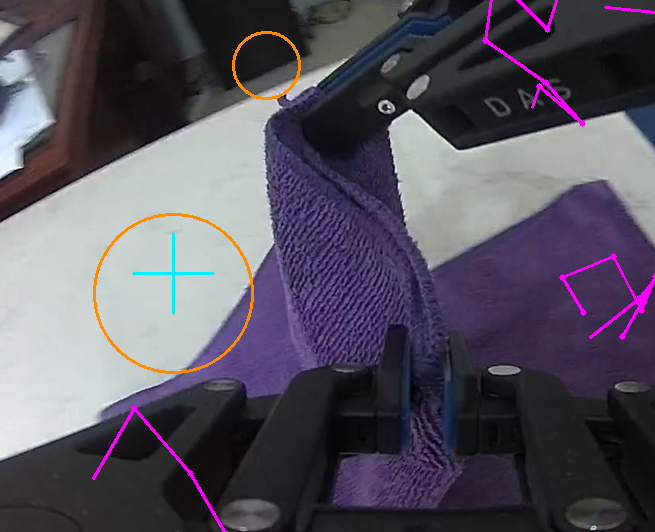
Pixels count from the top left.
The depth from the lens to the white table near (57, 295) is 45 centimetres.
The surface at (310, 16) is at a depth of 190 centimetres.
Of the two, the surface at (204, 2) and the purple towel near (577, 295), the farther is the surface at (204, 2).
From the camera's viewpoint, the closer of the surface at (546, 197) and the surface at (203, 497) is the surface at (203, 497).
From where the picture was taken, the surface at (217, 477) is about 8 centimetres away.
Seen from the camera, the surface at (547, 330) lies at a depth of 30 centimetres.
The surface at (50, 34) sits 80 centimetres from the camera.
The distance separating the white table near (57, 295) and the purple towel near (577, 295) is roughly 39 centimetres.
